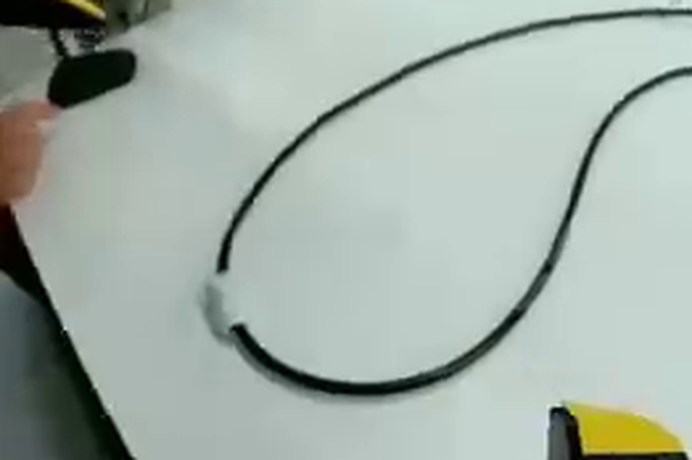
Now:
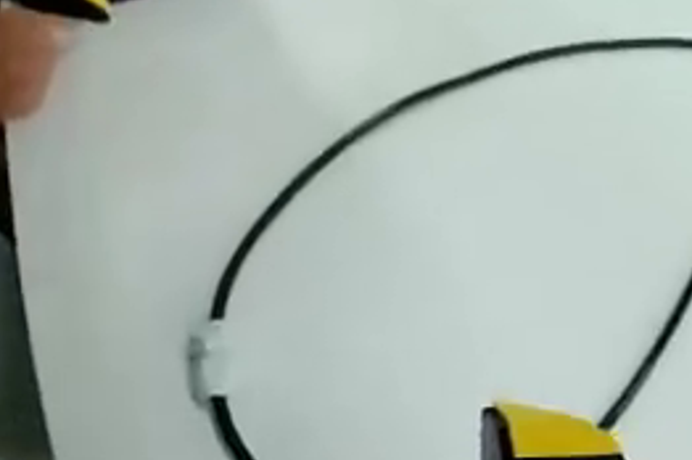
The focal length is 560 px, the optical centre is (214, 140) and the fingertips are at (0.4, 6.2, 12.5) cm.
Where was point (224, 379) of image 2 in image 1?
[239, 312]
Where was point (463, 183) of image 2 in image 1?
[387, 154]
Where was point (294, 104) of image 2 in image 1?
[241, 137]
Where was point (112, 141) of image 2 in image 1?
[103, 195]
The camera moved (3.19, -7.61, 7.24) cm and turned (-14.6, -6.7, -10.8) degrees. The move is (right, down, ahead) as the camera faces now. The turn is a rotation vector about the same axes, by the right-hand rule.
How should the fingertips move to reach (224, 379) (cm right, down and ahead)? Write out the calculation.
In image 1: (239, 312)
Lens distortion: large, but it has little effect on this depth
Without the rotation = (239, 312) rotated by (14.6, 6.7, 10.8) degrees = (284, 173)
Parallax in y = 173 − 379 = -206 px
Pixels from centre = 173 − 140 = 33 px
Depth = (focal length × move down − pixels from centre × move ahead) ÷ parallax = (560 × (-7.61) − 33 × 7.24) ÷ (-206) = (-4261.6 − 238.92) ÷ (-206) = -4500.52 ÷ (-206) = 21.8 cm
Right of the camera ≈ 0.4 cm
Down from the camera ≈ 9.9 cm
From the fingertips = (right, down, depth) − fingertips = (0.4, 9.9, 21.8) − (0.4, 6.2, 12.5) = (0.0, 3.7, 9.3) cm
If I closed now, would that point be between the fingertips? no
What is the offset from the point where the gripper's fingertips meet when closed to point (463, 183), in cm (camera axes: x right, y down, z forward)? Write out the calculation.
In image 1: (387, 154)
Lens distortion: large, but it has little effect on this depth
Without the rotation = (387, 154) rotated by (14.6, 6.7, 10.8) degrees = (474, 48)
Parallax in y = 48 − 183 = -135 px
Pixels from centre = 48 − 140 = -92 px
Depth = (focal length × move down − pixels from centre × move ahead) ÷ parallax = (560 × (-7.61) − (-92) × 7.24) ÷ (-135) = (-4261.6 − (-666.08)) ÷ (-135) = -3595.52 ÷ (-135) = 26.6 cm
Right of the camera ≈ 12.8 cm
Down from the camera ≈ 2.2 cm
From the fingertips = (right, down, depth) − fingertips = (12.8, 2.2, 26.6) − (0.4, 6.2, 12.5) = (12.4, -4.0, 14.1) cm
If I closed now, would that point be between the fingertips? no
